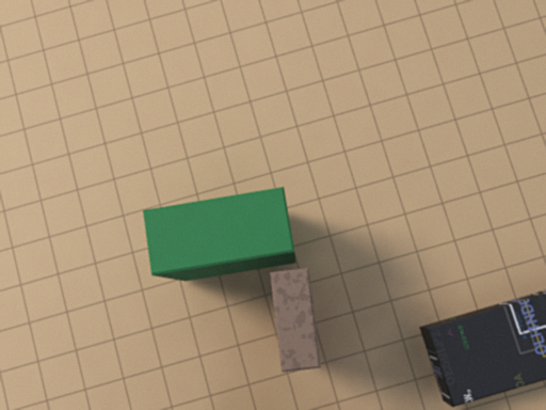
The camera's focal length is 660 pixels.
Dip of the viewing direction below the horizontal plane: 81 degrees
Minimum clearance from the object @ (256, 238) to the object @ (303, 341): 0.6 centimetres
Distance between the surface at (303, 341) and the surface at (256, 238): 3.8 centimetres
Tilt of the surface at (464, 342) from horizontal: 0 degrees
